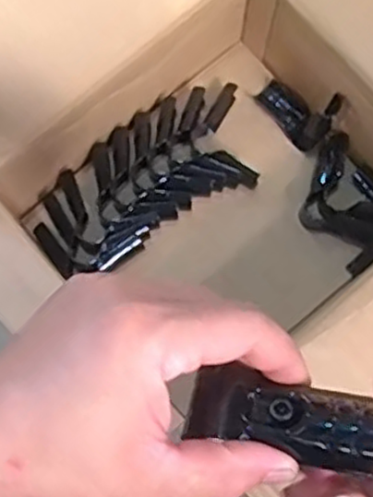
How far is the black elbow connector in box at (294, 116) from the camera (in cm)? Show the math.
Edge pixels: (272, 79), (327, 135)
Physical span ≈ 7.7 cm
Span in pixels = sqrt((327 - 272)^2 + (135 - 79)^2) = 78 px
Focal length ≈ 720 px
Distance = focal length * physical span / span in pixels = 720 * 7.7 / 78 = 71.1 cm
